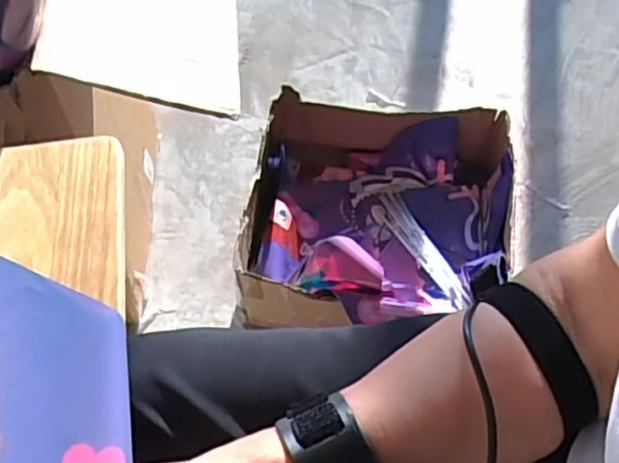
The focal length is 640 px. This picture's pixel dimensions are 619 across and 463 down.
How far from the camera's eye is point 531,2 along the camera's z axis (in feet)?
4.463

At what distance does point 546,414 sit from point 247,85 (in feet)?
3.486

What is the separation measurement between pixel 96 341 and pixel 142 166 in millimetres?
662

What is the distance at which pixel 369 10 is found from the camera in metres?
1.407

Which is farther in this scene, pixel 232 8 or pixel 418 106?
pixel 418 106

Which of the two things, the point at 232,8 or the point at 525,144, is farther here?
the point at 525,144

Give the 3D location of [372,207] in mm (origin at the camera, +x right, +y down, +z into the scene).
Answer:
(105, -40, 1059)

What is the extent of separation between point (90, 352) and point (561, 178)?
930 mm

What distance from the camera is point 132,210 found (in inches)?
41.14

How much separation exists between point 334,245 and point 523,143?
504 millimetres

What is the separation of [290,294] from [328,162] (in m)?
0.344

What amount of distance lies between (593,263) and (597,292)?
1.4cm

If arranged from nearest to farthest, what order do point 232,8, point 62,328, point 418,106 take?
point 62,328
point 232,8
point 418,106

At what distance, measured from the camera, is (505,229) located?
0.877 m

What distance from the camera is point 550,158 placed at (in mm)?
1142

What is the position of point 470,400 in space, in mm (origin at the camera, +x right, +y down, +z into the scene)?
(74, 78, 294)

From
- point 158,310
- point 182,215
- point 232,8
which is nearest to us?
point 232,8

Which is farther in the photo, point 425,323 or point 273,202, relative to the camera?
point 273,202

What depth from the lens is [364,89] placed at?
1254 mm

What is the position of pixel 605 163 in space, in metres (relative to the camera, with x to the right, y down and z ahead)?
(0.528, -0.121, 1.134)

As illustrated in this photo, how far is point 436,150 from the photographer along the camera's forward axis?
1047 millimetres

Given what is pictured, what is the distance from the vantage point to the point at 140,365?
44.4 centimetres

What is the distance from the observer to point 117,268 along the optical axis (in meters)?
0.464
